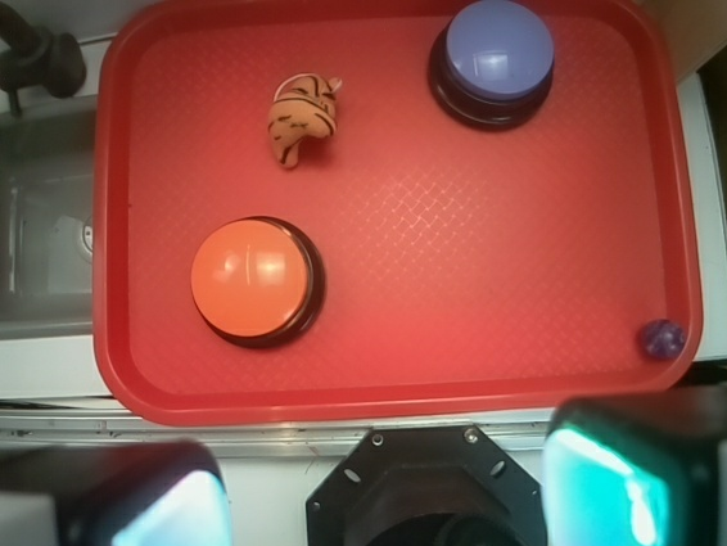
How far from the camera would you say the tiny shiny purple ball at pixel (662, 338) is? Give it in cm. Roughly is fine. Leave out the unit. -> 28
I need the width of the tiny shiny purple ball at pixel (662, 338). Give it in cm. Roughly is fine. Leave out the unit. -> 3
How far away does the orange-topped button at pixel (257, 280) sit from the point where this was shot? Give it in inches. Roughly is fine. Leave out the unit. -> 10
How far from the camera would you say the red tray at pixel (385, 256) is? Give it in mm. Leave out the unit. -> 300
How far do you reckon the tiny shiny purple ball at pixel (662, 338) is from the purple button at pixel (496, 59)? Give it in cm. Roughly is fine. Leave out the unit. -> 22
